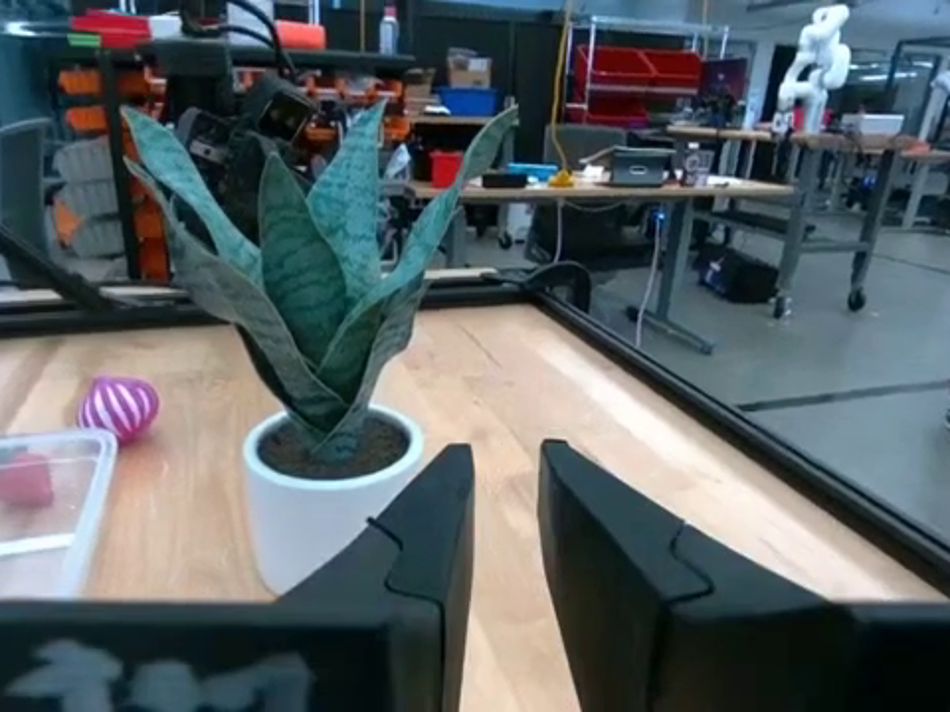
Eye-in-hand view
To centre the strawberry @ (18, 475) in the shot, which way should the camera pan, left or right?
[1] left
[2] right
[1]
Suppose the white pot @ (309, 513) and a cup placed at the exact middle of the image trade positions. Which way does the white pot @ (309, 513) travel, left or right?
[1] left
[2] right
[2]
